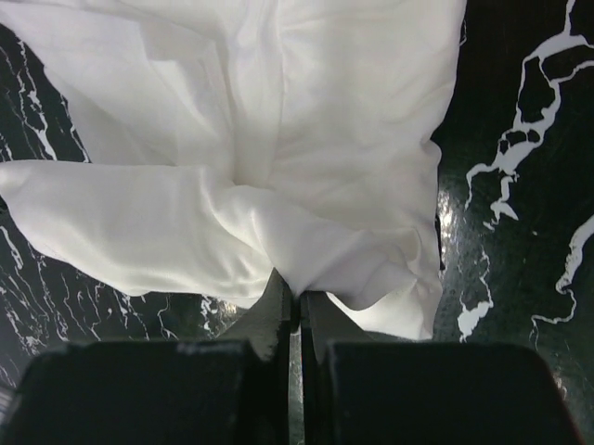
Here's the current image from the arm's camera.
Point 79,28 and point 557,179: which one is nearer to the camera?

Point 557,179

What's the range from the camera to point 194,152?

Approximately 198 mm

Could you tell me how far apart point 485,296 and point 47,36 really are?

Approximately 275 mm

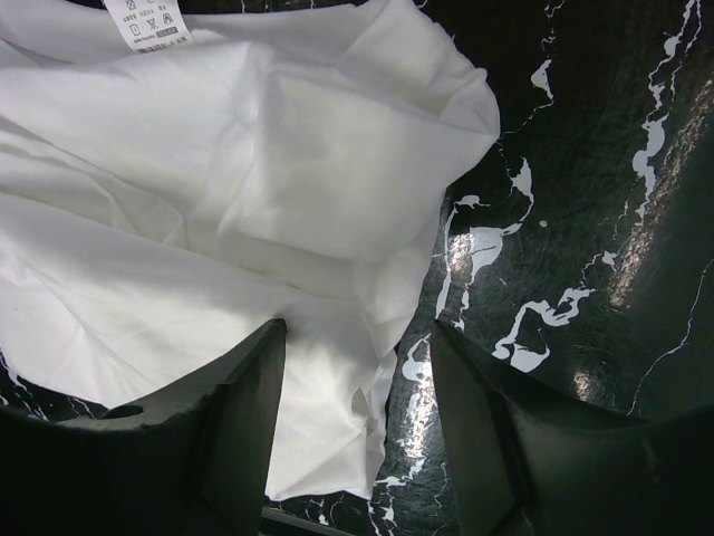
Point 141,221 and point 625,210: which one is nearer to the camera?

Point 625,210

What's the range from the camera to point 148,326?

Approximately 162 mm

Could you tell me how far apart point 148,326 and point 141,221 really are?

Approximately 47 mm

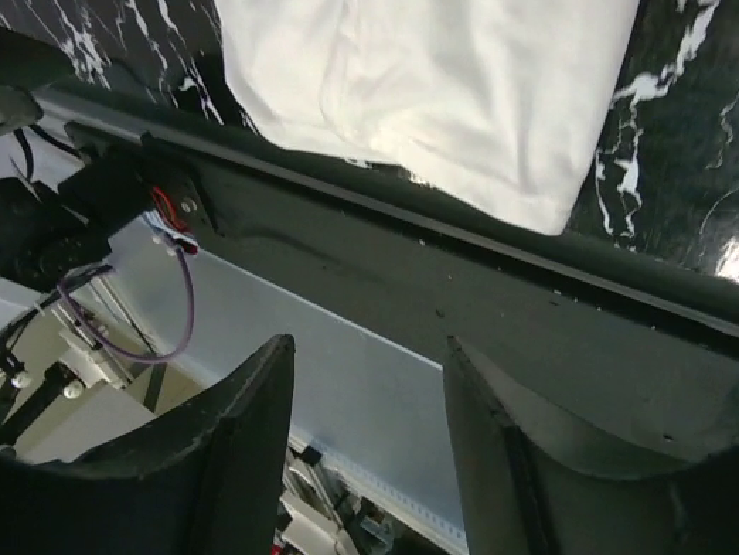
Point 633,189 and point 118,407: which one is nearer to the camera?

Point 633,189

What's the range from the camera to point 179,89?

Approximately 393 mm

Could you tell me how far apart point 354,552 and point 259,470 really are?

Approximately 1018 mm

